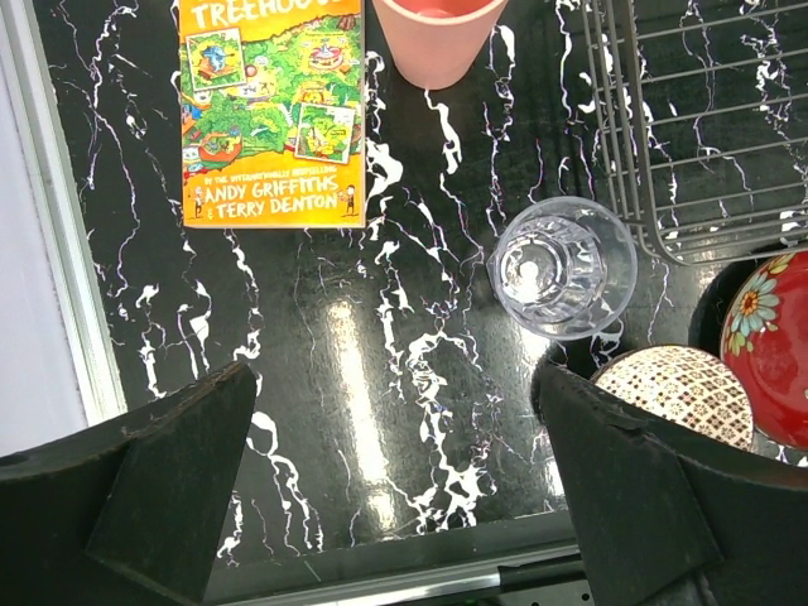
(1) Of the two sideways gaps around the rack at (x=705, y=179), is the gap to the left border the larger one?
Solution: yes
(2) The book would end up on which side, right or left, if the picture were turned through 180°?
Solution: right
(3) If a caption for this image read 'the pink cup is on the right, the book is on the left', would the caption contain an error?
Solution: no
